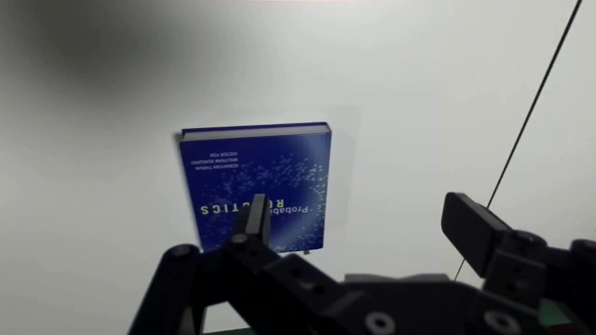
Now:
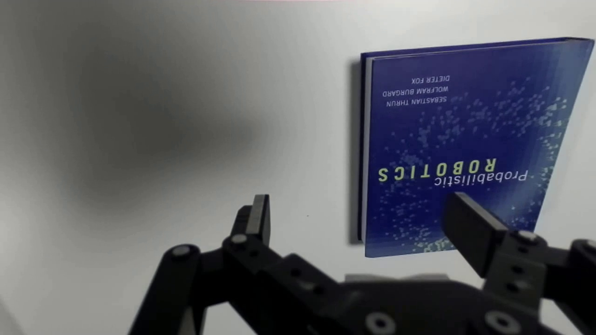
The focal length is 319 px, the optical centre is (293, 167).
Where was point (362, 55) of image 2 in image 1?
[183, 130]
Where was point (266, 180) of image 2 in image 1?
[126, 208]
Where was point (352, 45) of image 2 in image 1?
[174, 123]
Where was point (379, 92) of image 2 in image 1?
[188, 161]
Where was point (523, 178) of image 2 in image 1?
[305, 211]
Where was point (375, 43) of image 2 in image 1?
[191, 123]
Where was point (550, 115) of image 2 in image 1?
[313, 174]
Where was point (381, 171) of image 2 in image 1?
[202, 208]
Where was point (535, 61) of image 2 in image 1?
[293, 144]
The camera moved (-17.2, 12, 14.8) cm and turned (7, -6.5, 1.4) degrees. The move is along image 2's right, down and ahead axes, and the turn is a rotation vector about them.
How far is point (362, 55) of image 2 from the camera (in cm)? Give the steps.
Match in image 1: (183, 130)
Lens distortion: small
With the camera's turn undone = (183, 130) rotated by (-7, 6.5, -1.4) degrees = (222, 172)
Shift in x = 222 - 362 = -140 px
Pixels from centre = 222 - 293 = -71 px
Depth = (focal length * move right - pixels from centre * move ahead) / shift = (319 * (-17.2) - (-71) * 14.8) / (-140) = (-5486.8 - (-1050.8)) / (-140) = -4436 / (-140) = 31.7 cm
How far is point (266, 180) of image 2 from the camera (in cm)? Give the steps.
Match in image 1: (126, 208)
Lens distortion: small
With the camera's turn undone = (126, 208) rotated by (-7, 6.5, -1.4) degrees = (168, 249)
Shift in x = 168 - 266 = -98 px
Pixels from centre = 168 - 293 = -125 px
Depth = (focal length * move right - pixels from centre * move ahead) / shift = (319 * (-17.2) - (-125) * 14.8) / (-98) = (-5486.8 - (-1850)) / (-98) = -3636.8 / (-98) = 37.1 cm
